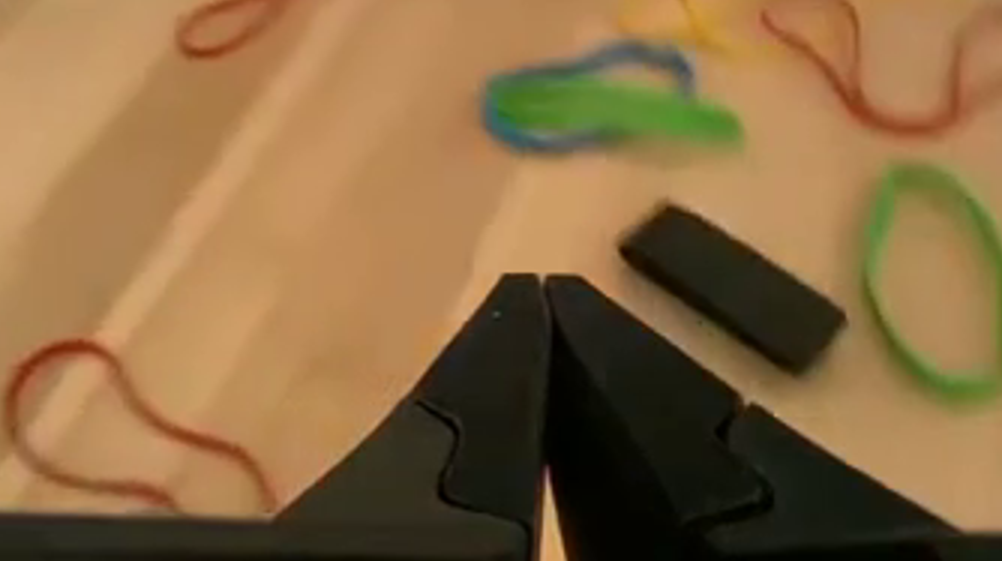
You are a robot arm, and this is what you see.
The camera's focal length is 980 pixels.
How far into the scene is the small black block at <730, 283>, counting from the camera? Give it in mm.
252mm
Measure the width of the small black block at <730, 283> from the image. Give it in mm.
22mm
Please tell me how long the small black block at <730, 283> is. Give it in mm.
57mm
